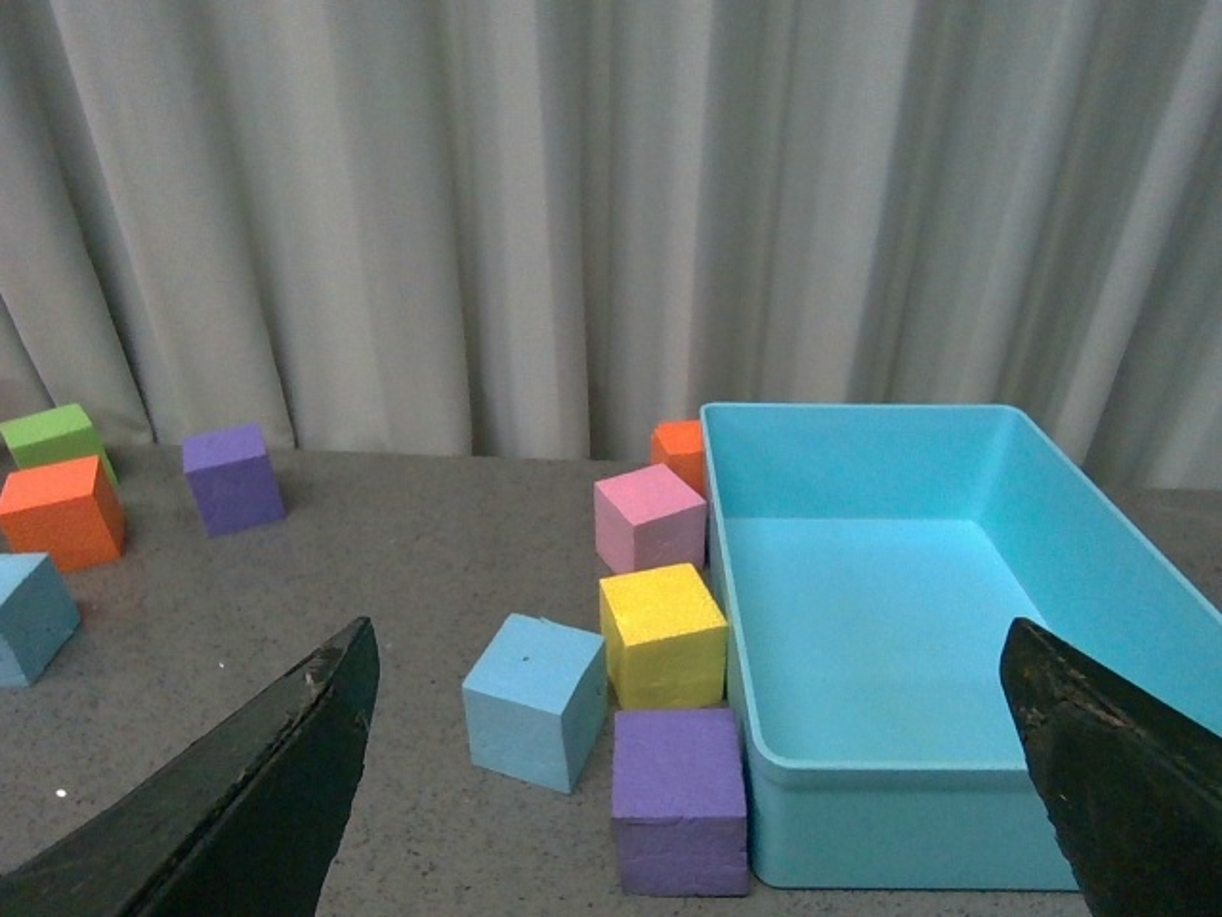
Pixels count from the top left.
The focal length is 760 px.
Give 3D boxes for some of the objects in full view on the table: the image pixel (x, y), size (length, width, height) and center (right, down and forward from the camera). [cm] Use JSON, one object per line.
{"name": "light blue cube", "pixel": [535, 700], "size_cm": [6.1, 5.8, 6.0], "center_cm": [-3.7, 13.4, 40.7]}

